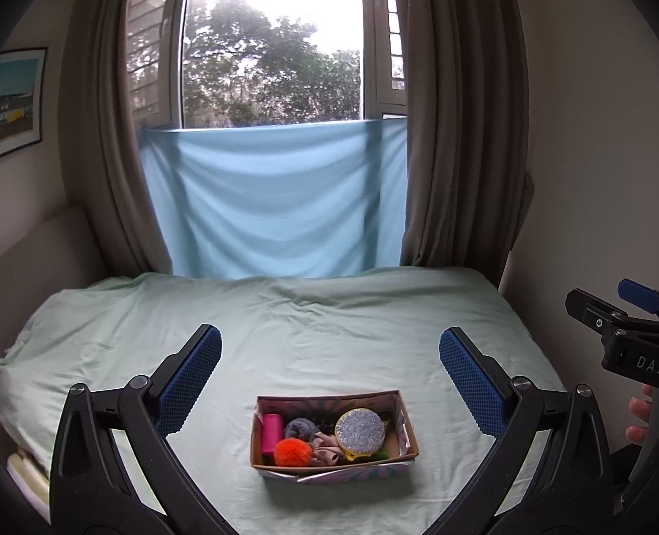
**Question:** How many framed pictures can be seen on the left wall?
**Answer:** There is one framed picture on the left wall.

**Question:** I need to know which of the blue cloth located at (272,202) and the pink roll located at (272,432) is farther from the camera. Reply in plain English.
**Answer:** Measured from the camera, the farther of the blue cloth located at (272,202) and the pink roll located at (272,432) is the blue cloth.

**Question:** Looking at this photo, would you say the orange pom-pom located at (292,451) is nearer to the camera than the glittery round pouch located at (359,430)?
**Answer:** Yes

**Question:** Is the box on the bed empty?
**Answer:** No, it has things in it.

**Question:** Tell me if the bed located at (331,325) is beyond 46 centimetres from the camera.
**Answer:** Yes

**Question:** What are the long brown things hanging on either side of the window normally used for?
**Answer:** They are curtains, used to block light and give privacy.

